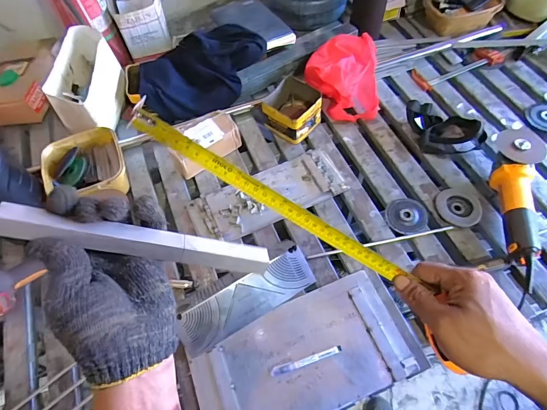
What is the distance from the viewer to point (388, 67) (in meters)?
0.987

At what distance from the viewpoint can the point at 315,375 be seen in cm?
63.0

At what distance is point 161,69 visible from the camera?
0.909 meters

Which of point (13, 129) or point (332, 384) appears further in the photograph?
point (13, 129)

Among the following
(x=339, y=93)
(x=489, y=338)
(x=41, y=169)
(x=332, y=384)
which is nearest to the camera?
(x=489, y=338)

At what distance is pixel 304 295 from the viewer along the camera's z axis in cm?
70.5

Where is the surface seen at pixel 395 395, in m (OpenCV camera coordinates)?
(0.465, 0.727, 1.349)

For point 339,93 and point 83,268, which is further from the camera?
point 339,93

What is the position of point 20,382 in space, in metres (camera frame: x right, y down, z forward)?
(-0.479, 0.335, 0.667)

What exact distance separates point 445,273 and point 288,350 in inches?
15.64

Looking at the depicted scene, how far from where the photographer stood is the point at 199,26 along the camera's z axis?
1143 millimetres

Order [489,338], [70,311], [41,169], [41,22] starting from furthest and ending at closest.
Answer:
[41,22]
[41,169]
[489,338]
[70,311]

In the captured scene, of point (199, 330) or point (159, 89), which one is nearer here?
point (199, 330)

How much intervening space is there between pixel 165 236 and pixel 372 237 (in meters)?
0.536

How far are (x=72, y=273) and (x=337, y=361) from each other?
0.503 metres

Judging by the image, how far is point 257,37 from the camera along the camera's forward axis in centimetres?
87.4

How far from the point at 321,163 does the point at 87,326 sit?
65.6cm

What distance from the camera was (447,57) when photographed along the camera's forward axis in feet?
3.304

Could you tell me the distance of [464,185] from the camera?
0.789m

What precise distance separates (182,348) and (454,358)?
50.5 cm

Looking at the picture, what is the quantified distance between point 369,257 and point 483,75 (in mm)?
858

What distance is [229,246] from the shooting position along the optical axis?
1.181 ft

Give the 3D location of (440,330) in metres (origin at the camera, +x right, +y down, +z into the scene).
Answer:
(0.153, 0.115, 0.323)
